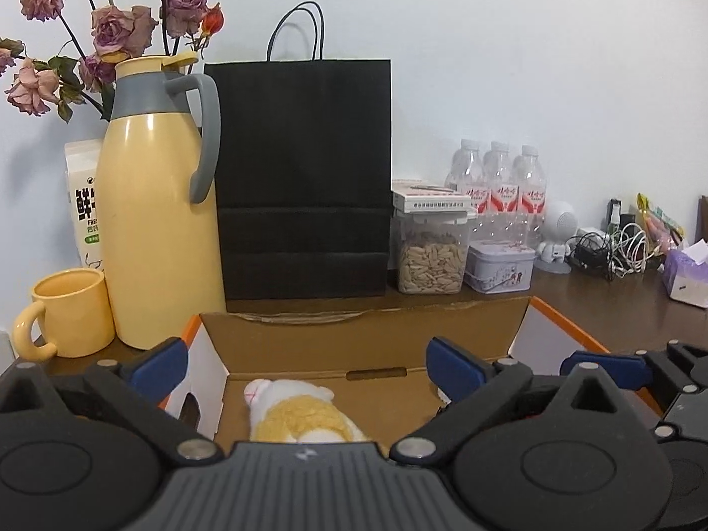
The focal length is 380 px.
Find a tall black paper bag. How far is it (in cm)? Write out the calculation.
Location: (305, 174)
Endpoints: (297, 61), (303, 297)
Size in pixels = sqrt((303 - 297)^2 + (297 - 61)^2) = 236 px
Actual size ≈ 32.1 cm
Depth = focal length * actual size / size in pixels = 380 * 32.1 / 236 = 51.7 cm
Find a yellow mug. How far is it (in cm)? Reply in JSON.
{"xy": [69, 312], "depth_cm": 33.6}
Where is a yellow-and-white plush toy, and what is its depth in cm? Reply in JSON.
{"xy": [300, 409], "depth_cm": 17.8}
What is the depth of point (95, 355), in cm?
35.8
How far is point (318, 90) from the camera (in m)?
0.46
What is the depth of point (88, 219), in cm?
41.8
